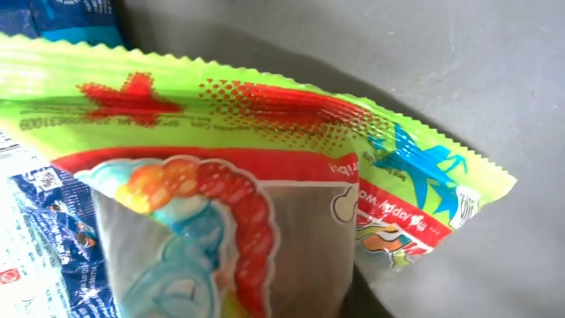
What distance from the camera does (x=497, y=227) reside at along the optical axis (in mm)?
111

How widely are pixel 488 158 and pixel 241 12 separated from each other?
103 mm

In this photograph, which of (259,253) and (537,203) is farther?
(537,203)

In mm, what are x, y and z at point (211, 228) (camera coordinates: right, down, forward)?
(-16, 15, 62)

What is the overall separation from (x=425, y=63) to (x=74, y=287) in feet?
0.486

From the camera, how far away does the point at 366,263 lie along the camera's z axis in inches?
4.72

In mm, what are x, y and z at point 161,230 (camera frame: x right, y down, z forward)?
(-27, 15, 62)

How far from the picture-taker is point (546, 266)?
112 millimetres

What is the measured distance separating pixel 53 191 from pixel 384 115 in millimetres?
114

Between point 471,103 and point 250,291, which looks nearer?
point 250,291

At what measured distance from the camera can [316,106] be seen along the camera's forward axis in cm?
9.5

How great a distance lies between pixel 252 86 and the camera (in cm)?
8.6

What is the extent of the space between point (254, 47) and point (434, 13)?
0.200 feet

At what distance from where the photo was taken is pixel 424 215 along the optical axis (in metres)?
0.110

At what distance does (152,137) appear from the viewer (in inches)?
2.82

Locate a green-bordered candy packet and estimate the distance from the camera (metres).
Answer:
(265, 115), 0.090 metres

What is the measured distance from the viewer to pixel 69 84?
7.4cm

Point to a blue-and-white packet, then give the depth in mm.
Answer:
(44, 221), 97 mm

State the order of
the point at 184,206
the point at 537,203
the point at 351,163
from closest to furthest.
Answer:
the point at 184,206 → the point at 351,163 → the point at 537,203
